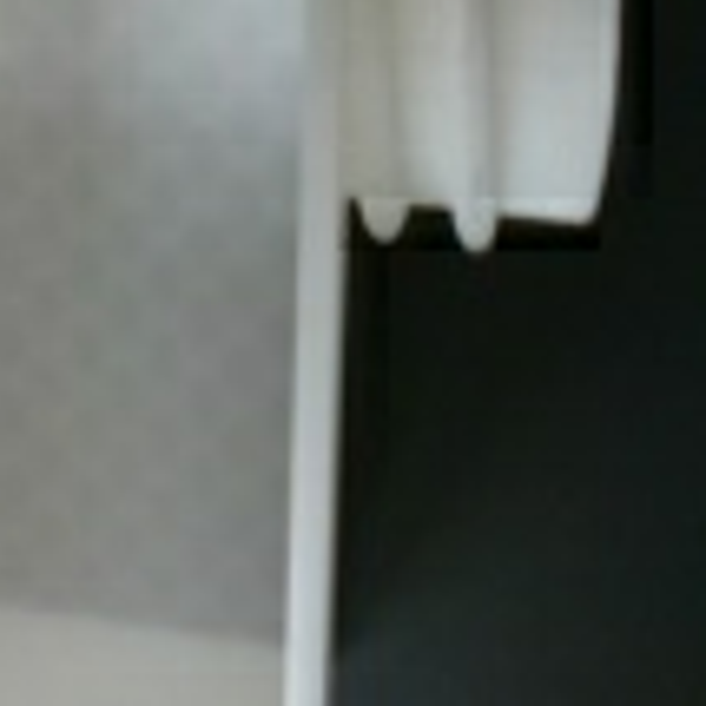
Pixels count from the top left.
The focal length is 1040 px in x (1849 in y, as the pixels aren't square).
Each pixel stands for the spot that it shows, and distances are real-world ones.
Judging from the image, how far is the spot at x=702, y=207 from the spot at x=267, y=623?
7.0 cm
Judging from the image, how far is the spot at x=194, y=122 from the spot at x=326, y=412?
4.9 cm
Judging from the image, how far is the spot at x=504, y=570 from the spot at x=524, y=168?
5.4 cm
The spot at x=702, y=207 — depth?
14.3 cm
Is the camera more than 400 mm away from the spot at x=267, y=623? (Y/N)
N
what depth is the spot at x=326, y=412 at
10.3 cm
